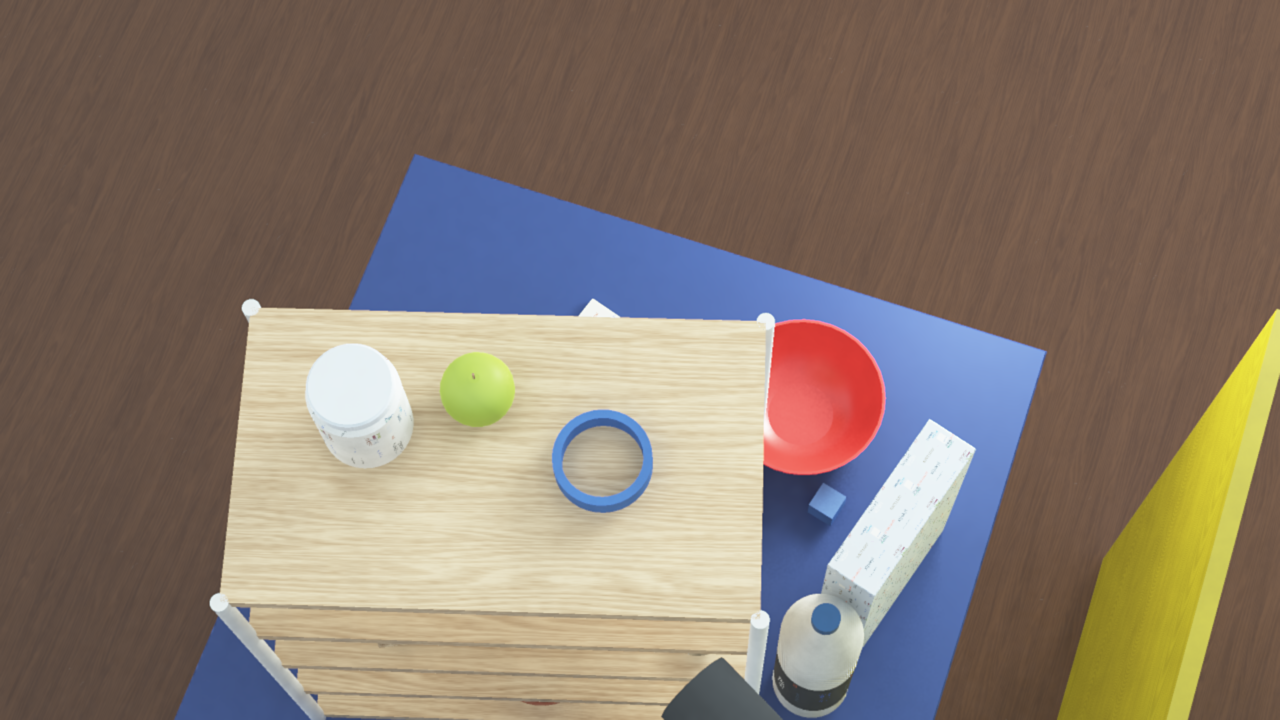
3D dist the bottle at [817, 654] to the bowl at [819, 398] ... 0.45 meters
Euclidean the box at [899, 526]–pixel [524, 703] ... 0.52 meters
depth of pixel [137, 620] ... 3.30 meters
